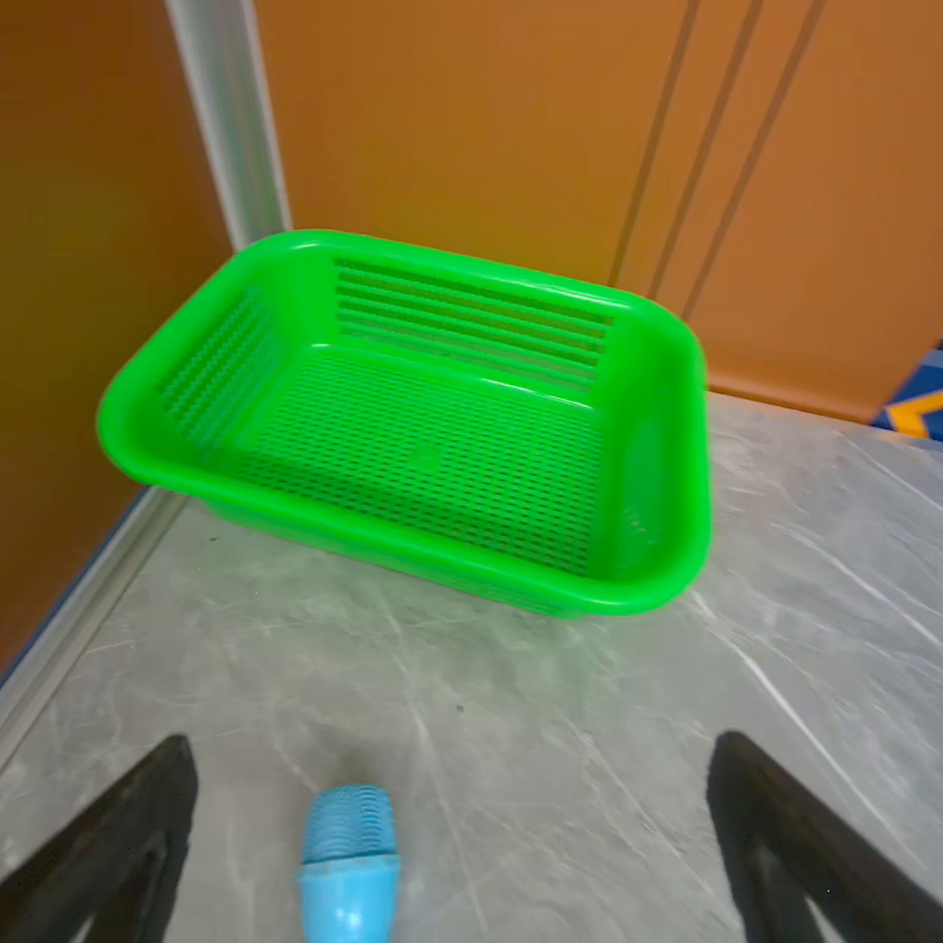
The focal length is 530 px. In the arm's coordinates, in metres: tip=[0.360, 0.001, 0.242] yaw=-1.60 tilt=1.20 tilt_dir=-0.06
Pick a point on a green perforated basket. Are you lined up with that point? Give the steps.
Green perforated basket: at (441, 414)
Where the gripper would land if it went straight down: (426, 891)
Gap right in the picture ≈ 0.001 m
Gap up in the picture ≈ 0.311 m
Picture right, in the arm's axes = (cos(yaw), sin(yaw)) = (cos(-1.60), sin(-1.60)) = (-0.029, -1.000)
Picture up, in the arm's axes = (-sin(yaw), cos(yaw)) = (1.000, -0.029)
Move = gap right * picture right + gap up * picture up = 0.001 * (-0.029, -1.000) + 0.311 * (1.000, -0.029) = (0.311, -0.010) m
New position = tip + move = (0.360, 0.001) + (0.311, -0.010) = (0.671, -0.009) m
Distance to move = sqrt(0.311^2 + (-0.010)^2) = 0.311 m
Lined up (within 0.02 m)? 0.311 >= 0.02, so no
